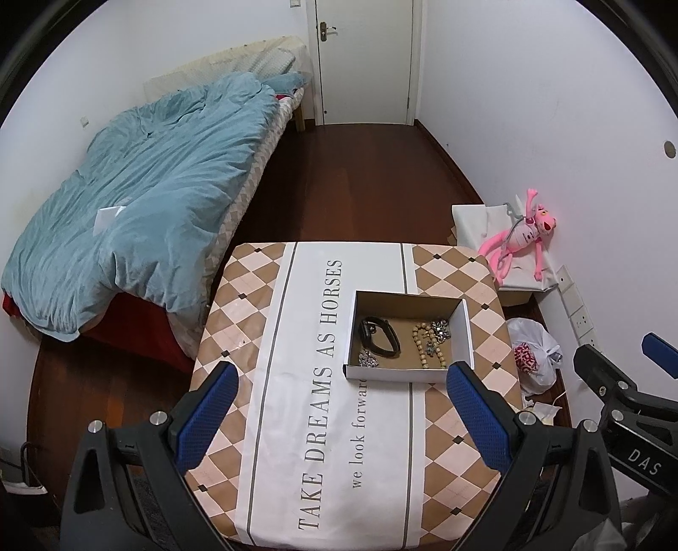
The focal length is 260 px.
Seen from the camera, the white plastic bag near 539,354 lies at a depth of 0.62m.
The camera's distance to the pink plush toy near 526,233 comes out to 0.77m.
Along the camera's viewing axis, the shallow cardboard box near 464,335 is 0.36m out.
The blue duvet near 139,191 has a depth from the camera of 0.61m.
